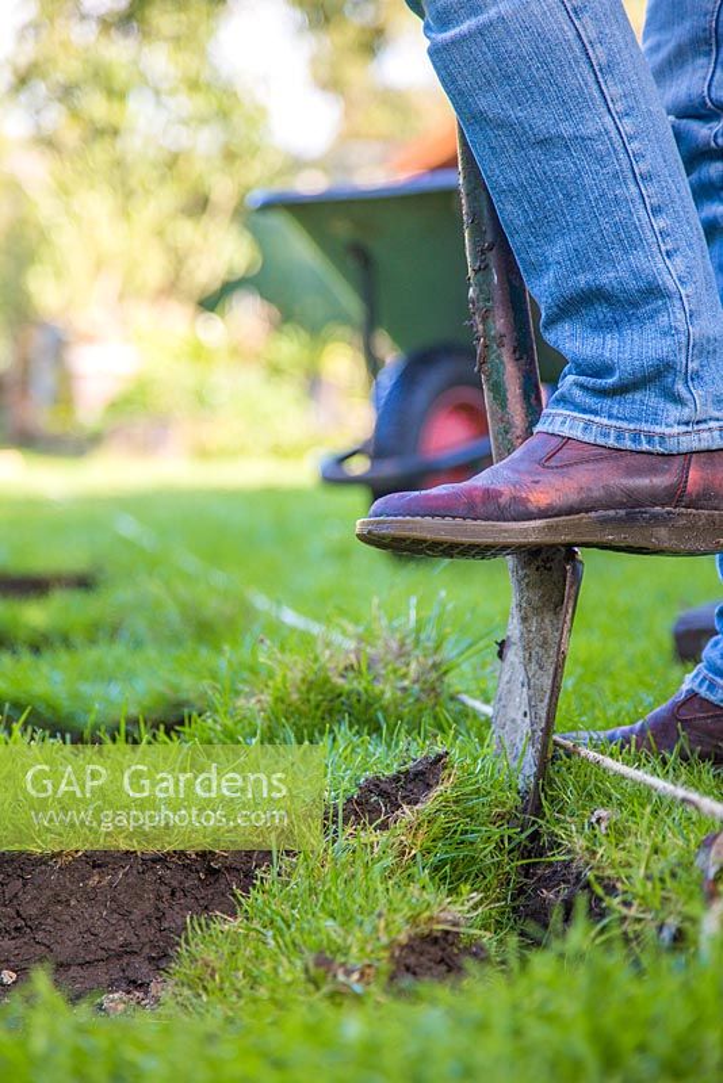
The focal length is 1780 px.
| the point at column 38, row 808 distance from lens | 2.00m |
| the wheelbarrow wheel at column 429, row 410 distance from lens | 3.47m |
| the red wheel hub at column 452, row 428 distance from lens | 3.53m |
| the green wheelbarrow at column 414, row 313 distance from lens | 3.65m |
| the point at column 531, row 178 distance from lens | 1.93m |
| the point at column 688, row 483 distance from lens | 1.93m |
